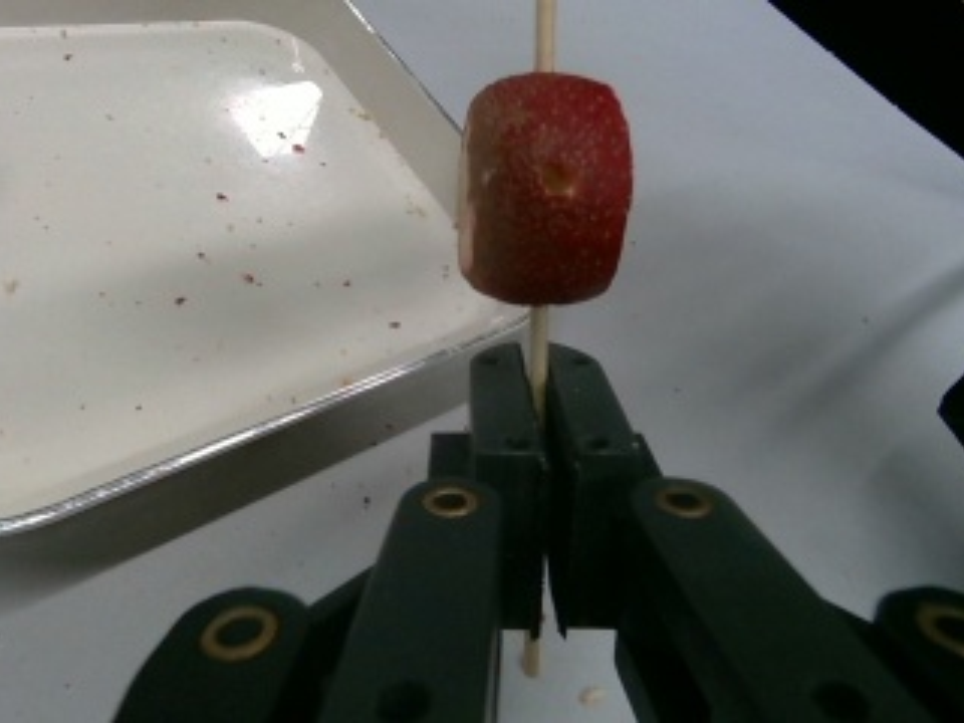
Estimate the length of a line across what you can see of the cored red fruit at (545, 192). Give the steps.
True span ≈ 2.5 cm
Endpoints: (545, 73), (545, 302)
Span in pixels = 302 - 73 = 229 px
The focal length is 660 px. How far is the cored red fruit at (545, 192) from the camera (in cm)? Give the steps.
Depth = focal length · true span / span in pixels = 660 · 2.5 / 229 = 7.2 cm
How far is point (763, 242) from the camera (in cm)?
23.9
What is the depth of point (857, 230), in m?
0.267
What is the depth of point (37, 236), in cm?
13.8
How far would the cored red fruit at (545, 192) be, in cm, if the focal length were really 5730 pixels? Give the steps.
Depth = focal length · true span / span in pixels = 5730 · 2.5 / 229 = 62.6 cm
